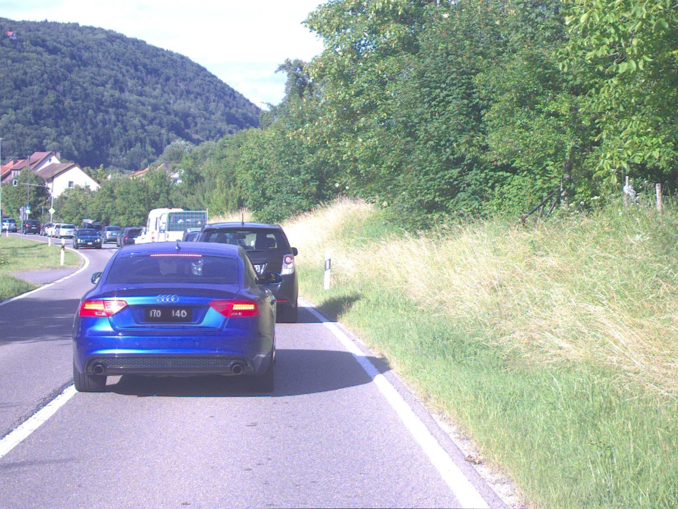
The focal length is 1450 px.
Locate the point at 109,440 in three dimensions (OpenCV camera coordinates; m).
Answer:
(-1.64, 1.33, 10.45)

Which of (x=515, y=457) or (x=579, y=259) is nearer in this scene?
(x=515, y=457)

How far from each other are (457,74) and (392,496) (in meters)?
32.7

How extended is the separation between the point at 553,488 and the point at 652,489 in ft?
2.13

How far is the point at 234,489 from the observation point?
8471mm

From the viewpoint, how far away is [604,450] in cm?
907

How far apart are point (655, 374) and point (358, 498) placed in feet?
12.6

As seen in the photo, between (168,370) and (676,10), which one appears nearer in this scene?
(168,370)

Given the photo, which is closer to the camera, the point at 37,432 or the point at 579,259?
the point at 37,432

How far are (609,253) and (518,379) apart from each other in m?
8.40

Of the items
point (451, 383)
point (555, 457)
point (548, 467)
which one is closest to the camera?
point (548, 467)

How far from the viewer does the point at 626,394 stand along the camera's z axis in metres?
11.2

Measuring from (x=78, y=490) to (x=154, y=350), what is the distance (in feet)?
12.7

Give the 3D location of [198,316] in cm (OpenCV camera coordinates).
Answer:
(-121, 53, 1249)

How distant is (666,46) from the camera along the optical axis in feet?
55.0

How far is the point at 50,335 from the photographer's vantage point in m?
20.3

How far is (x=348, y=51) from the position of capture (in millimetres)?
48139

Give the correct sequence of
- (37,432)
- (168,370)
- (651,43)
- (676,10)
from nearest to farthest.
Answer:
(37,432) → (168,370) → (676,10) → (651,43)

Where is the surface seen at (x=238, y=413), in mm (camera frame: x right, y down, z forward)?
(-831, 1307, 12029)

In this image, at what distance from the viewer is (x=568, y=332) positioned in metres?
16.5

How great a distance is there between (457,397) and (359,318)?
11.0 metres

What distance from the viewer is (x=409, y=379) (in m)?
15.0

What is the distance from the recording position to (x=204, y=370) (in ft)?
40.6
